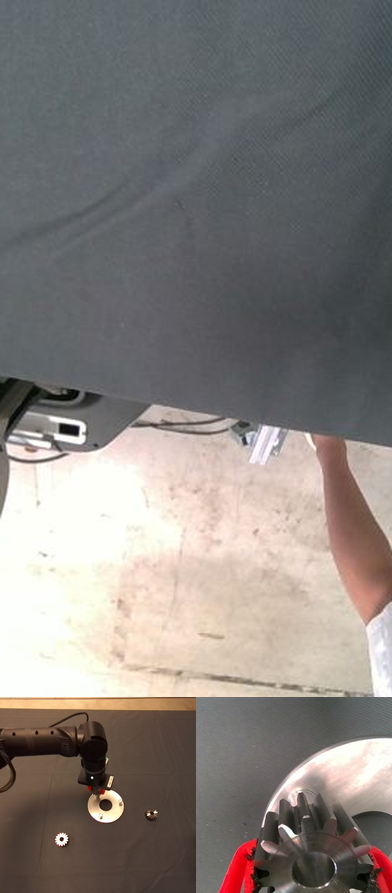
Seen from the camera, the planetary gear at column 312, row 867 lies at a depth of 0.08 m.
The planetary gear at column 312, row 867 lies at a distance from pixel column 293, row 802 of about 0.06 m.
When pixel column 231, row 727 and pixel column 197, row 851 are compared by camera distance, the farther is pixel column 197, row 851.
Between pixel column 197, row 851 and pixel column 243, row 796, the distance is 0.05 m.
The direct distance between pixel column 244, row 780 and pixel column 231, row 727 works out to 0.03 m.
